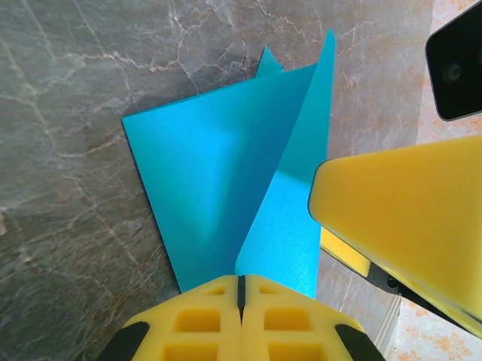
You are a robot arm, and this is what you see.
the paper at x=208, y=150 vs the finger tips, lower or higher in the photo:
higher
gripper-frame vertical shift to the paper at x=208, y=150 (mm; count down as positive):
-43
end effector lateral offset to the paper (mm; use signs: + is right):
-10
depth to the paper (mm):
84
